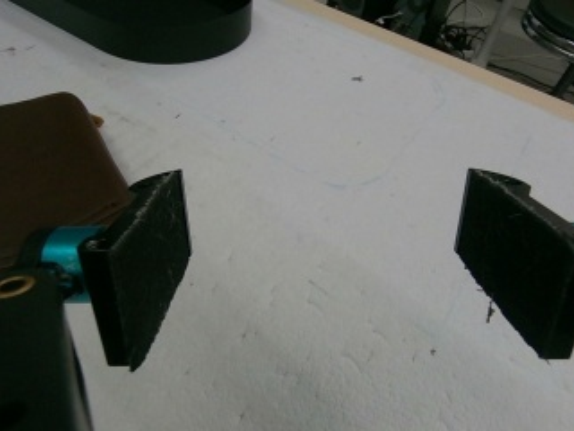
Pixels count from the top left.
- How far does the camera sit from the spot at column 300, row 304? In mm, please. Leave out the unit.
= 188
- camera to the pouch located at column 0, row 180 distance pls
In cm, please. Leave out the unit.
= 18.1
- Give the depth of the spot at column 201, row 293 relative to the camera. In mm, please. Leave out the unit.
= 187
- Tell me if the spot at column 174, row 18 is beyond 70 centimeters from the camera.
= Nope
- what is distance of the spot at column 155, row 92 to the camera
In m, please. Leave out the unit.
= 0.289
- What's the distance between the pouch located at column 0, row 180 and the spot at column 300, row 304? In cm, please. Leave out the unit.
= 15.1
